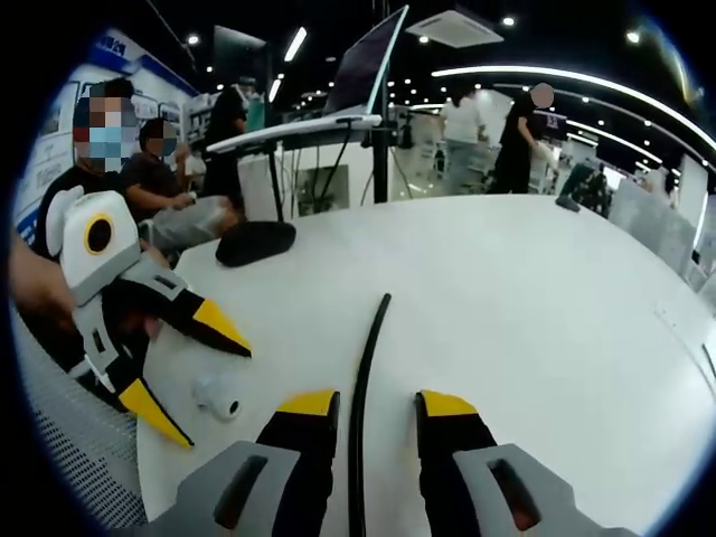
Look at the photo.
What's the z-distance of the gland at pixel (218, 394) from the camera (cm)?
Around 11.3 centimeters.
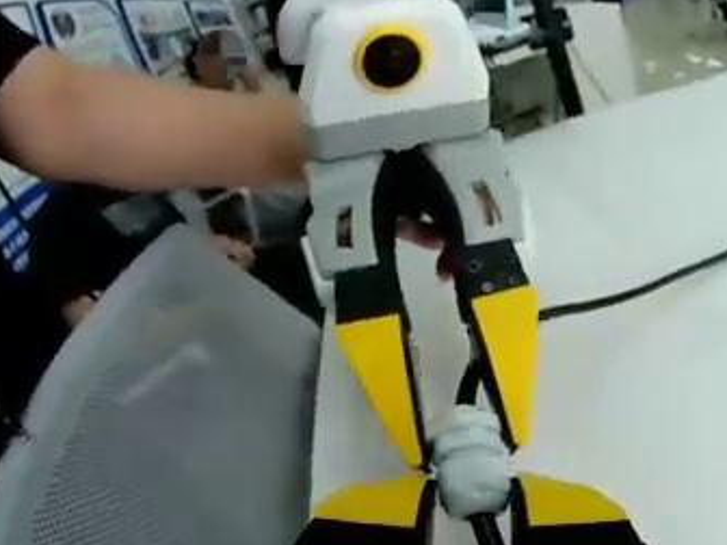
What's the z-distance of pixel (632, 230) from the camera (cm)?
Around 33.1 centimeters.
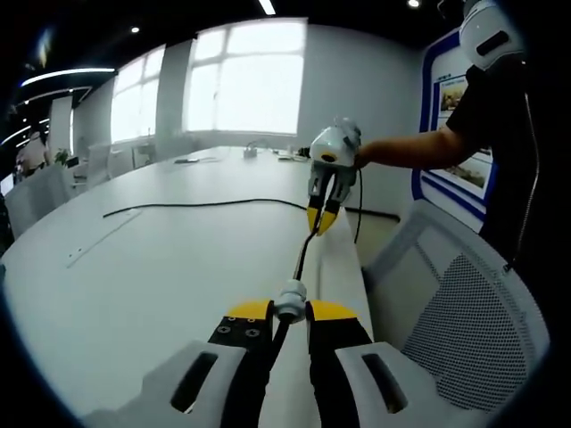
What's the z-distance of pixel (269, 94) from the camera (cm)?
Around 204.5 centimeters.
